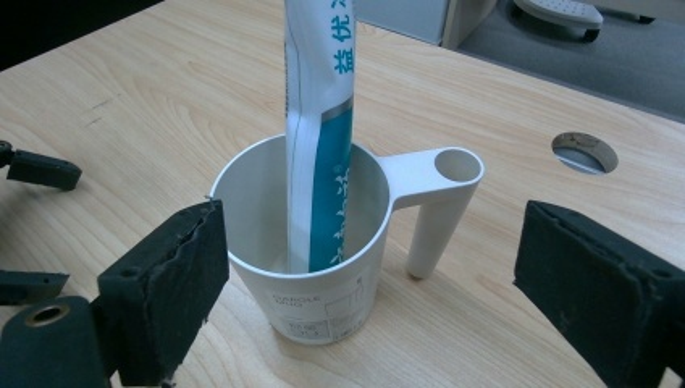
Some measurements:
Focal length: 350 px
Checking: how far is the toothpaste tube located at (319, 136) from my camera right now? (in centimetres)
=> 12.9 centimetres.
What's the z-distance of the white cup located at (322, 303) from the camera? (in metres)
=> 0.143 metres.
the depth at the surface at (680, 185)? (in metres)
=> 0.264 metres.
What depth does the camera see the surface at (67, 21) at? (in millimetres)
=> 1144 millimetres.
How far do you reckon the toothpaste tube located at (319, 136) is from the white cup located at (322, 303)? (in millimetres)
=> 67 millimetres.
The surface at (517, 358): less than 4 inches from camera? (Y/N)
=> N.
